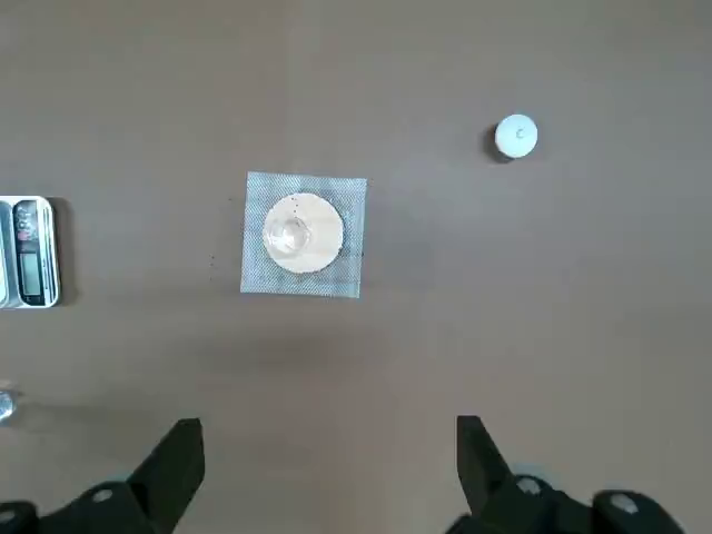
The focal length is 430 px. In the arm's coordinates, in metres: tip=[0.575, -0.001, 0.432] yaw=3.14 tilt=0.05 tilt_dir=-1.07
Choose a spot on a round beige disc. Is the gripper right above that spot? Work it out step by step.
Round beige disc: pixel (303, 233)
Going straight down, the gripper lands at: (357, 298)
Offset right in the picture ≈ -0.055 m
Offset up in the picture ≈ 0.071 m
Picture right, in the arm's axes = (cos(yaw), sin(yaw)) = (cos(3.14), sin(3.14)) = (-1.000, 0.002)
Picture up, in the arm's axes = (-sin(yaw), cos(yaw)) = (-0.002, -1.000)
Move = offset right * picture right + offset up * picture up = -0.055 * (-1.000, 0.002) + 0.071 * (-0.002, -1.000) = (0.055, -0.071) m
Goal = tip + move = (0.575, -0.001) + (0.055, -0.071) = (0.630, -0.072) m
Length of the move = sqrt(0.055^2 + (-0.071)^2) = 0.090 m
Lined up (within 0.02 m)? 0.090 >= 0.02, so no
